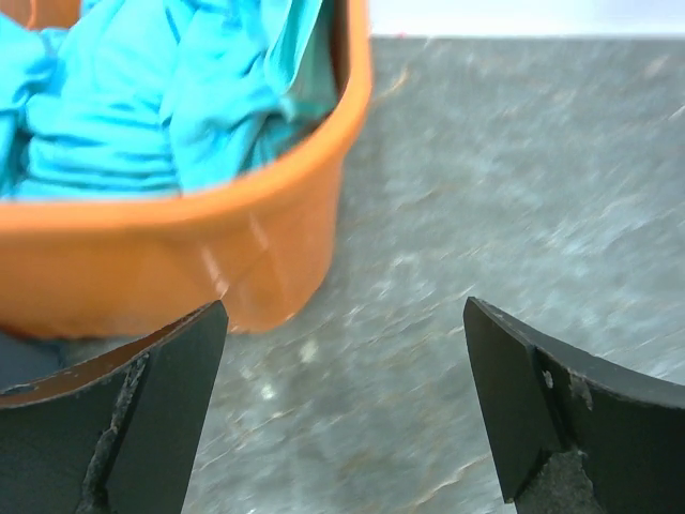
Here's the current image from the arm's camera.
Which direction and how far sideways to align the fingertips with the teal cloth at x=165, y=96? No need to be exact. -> Left 12cm
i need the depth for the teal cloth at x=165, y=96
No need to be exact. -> 28cm
